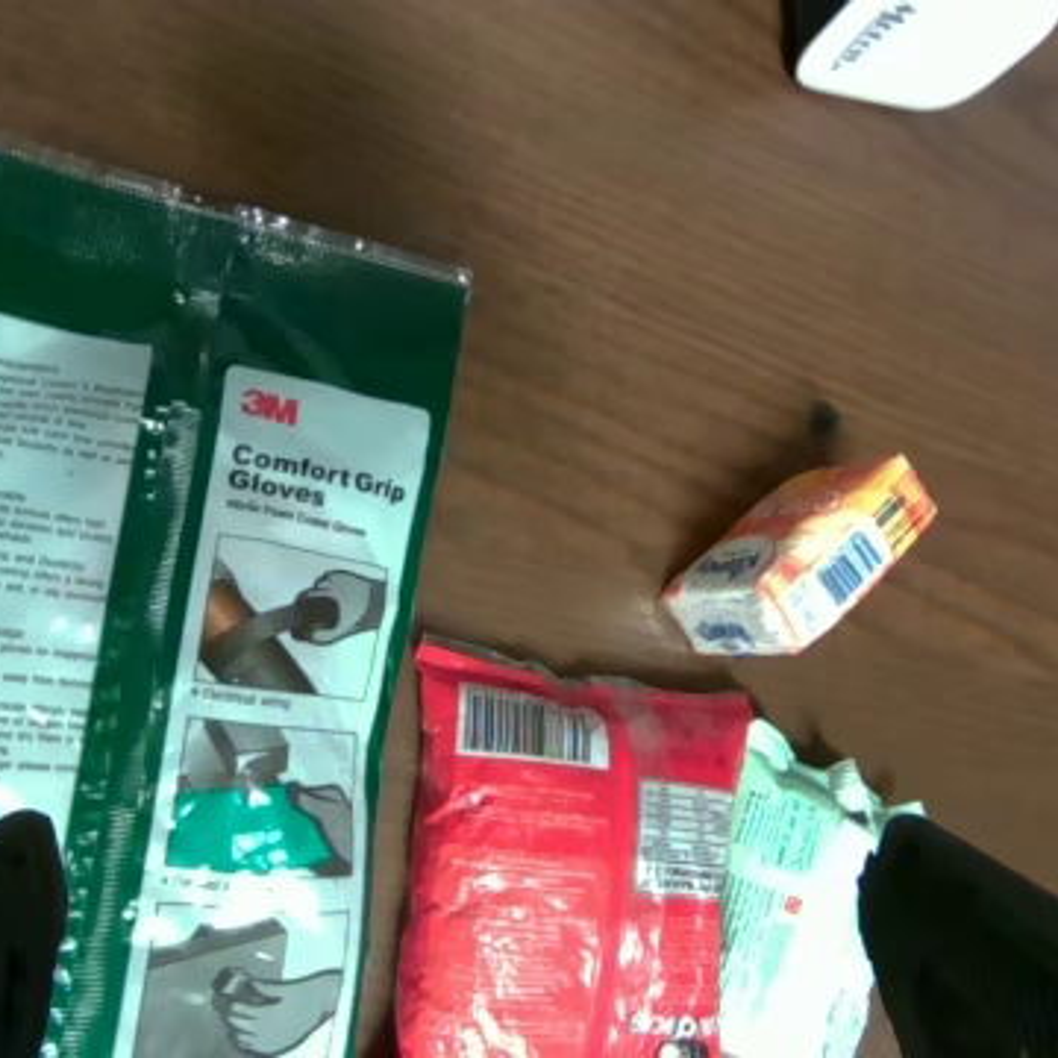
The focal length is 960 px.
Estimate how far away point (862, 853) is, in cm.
30.3
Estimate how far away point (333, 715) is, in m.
0.26
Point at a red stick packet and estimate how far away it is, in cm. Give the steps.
Location: (556, 965)
Endpoints: (412, 850), (723, 869)
Size in pixels = sqrt((723 - 412)^2 + (869 - 850)^2) = 312 px
Real size ≈ 9.1 cm
Depth = focal length * real size / size in pixels = 960 * 9.1 / 312 = 28.0 cm
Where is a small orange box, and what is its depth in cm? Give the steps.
Location: (806, 553)
Endpoints: (701, 650), (907, 461)
Size in pixels = sqrt((907 - 701)^2 + (650 - 461)^2) = 280 px
Real size ≈ 8.6 cm
Depth = focal length * real size / size in pixels = 960 * 8.6 / 280 = 29.5 cm
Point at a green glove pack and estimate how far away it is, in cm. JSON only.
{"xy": [177, 407], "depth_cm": 25.3}
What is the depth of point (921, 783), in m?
0.35
